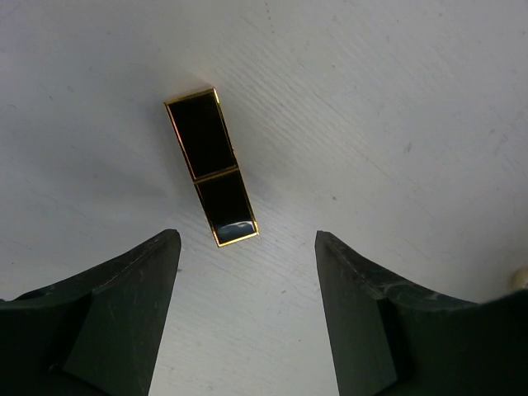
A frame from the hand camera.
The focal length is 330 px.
The brown eyeshadow palette has a width of 2.2 centimetres.
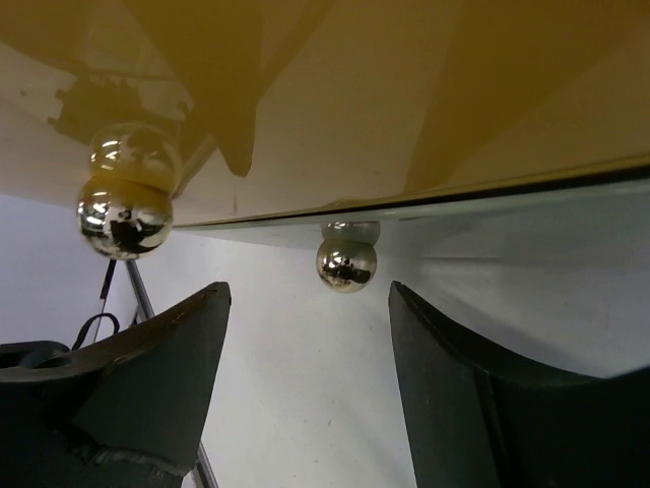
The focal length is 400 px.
The round metal knob located at 346,263 has a width of 2.2 centimetres.
